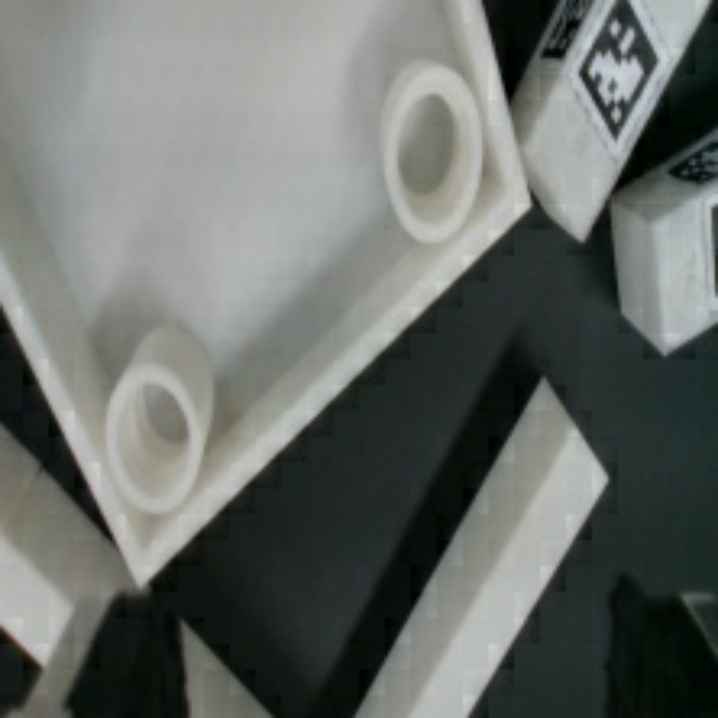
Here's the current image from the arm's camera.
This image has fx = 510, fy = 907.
depth reading for the spot at pixel (137, 88) - 18.1 centimetres
straight-line distance the spot at pixel (8, 218) to the spot at pixel (163, 147) - 5.1 centimetres
the spot at pixel (8, 218) depth (from camera) - 17.1 centimetres
